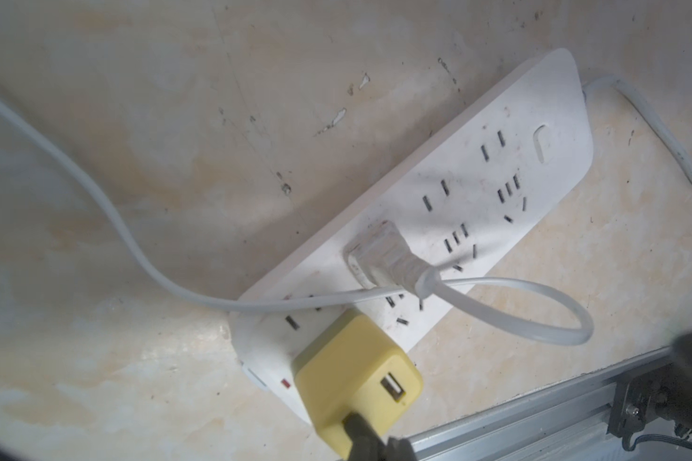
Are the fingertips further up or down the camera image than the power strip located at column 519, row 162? Down.
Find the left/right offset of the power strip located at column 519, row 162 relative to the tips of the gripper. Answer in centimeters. 8.5 centimetres right.
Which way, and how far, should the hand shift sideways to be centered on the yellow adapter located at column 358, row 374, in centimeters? 0.3 centimetres left.
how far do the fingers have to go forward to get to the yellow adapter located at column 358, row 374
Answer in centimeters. 2.5 centimetres.
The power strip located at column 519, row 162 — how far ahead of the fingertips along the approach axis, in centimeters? 11.7 centimetres.
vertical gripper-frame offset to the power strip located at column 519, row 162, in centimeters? 5.3 centimetres up.
